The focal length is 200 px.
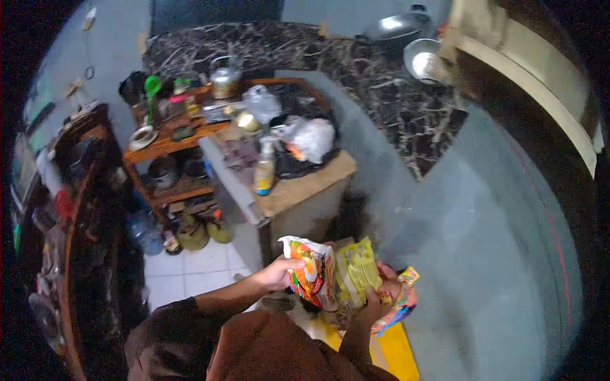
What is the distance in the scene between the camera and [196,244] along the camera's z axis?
136.8cm

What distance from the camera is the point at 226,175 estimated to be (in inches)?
23.45

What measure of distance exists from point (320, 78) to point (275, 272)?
1558mm

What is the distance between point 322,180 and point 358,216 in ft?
2.299

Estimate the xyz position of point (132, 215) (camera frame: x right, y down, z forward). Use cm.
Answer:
(-152.1, 16.1, 114.7)

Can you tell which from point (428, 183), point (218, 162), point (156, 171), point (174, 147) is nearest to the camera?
point (218, 162)

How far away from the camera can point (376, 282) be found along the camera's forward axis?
11.67 inches

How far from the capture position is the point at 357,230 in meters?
1.297

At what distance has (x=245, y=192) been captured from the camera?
56.3 centimetres

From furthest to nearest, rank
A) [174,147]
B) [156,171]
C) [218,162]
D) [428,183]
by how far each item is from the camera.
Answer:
[156,171] → [174,147] → [428,183] → [218,162]

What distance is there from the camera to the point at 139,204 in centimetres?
116.5

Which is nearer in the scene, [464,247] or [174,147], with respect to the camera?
[464,247]

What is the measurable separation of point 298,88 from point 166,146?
1.108m

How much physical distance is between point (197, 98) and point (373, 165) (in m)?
1.152

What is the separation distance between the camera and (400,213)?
867 millimetres

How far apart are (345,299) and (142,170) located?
1585 mm

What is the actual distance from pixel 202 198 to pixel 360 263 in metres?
1.323

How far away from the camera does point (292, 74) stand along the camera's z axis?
4.730 ft

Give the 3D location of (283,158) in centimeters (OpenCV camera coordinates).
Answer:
(-7.3, -10.5, 52.9)

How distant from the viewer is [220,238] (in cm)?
144.2

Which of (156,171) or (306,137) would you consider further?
(156,171)

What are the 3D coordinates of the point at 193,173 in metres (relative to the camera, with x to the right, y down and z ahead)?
(-0.846, -0.169, 1.236)

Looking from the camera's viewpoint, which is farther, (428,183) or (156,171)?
(156,171)
